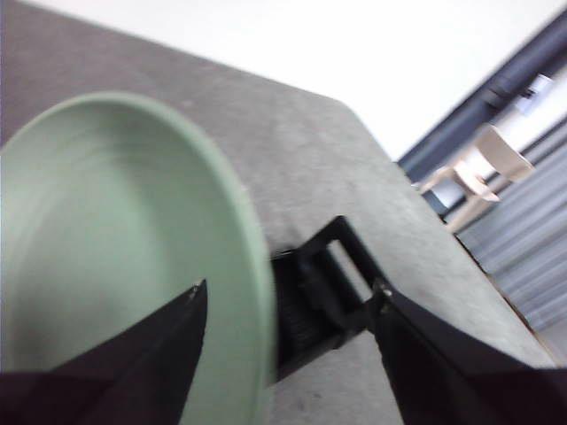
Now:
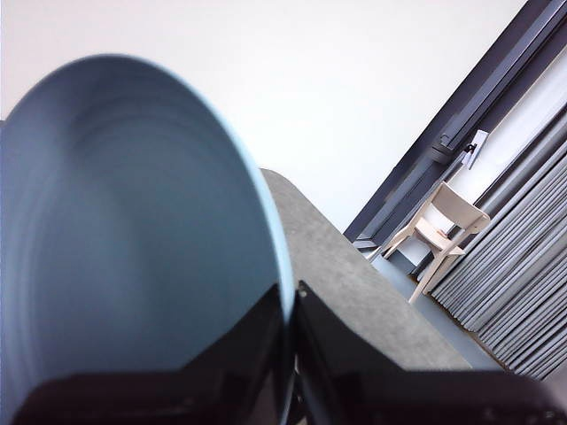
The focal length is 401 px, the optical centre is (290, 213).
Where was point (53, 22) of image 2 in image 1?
out of view
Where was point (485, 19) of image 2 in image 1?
out of view
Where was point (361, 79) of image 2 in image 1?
[444, 13]
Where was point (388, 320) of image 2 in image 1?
[439, 254]
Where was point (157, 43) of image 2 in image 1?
out of view
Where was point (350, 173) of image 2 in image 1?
[410, 109]
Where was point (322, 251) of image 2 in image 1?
[385, 185]
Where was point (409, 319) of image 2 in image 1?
[457, 254]
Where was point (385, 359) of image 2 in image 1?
on the gripper
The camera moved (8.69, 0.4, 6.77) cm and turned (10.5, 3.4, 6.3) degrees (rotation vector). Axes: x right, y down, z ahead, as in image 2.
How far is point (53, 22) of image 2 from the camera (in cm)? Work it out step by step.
In image 1: out of view, so can't triangulate
Depth ≈ 48.3 cm
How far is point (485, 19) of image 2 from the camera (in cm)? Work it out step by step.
In image 1: out of view, so can't triangulate
Depth ≈ 122.5 cm
